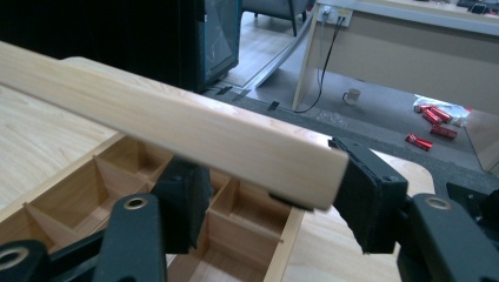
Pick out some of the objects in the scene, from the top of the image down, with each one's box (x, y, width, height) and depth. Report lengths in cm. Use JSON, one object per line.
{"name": "wooden desk", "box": [293, 0, 206, 115], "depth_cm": 124.3}
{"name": "black cabinet", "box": [0, 0, 240, 92], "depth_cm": 144.7}
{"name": "wooden desk", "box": [0, 59, 433, 222], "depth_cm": 28.7}
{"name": "clear plastic bag", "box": [413, 95, 58, 32], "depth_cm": 188.5}
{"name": "red can", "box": [430, 106, 22, 17], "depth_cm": 179.3}
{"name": "red can", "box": [423, 109, 20, 16], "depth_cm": 180.6}
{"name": "red can", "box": [431, 125, 27, 14], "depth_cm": 169.0}
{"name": "red can", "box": [405, 133, 28, 17], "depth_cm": 152.9}
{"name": "wooden compartment box", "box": [0, 136, 302, 145], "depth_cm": 22.3}

